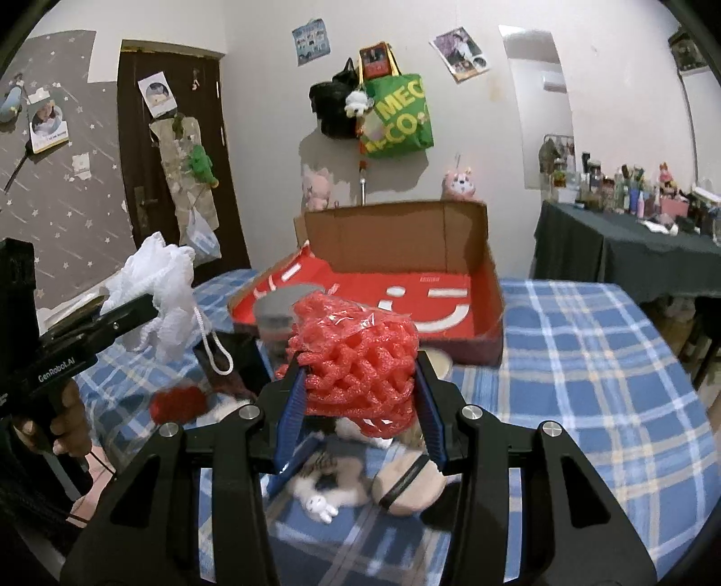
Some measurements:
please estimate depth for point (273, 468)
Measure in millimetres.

62 mm

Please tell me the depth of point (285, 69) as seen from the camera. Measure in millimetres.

1233 mm

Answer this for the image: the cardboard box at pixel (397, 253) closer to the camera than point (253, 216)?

yep

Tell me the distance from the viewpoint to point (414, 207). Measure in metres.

0.479 m

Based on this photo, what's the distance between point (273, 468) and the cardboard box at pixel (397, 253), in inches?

19.2 in

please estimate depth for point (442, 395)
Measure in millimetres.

86 mm

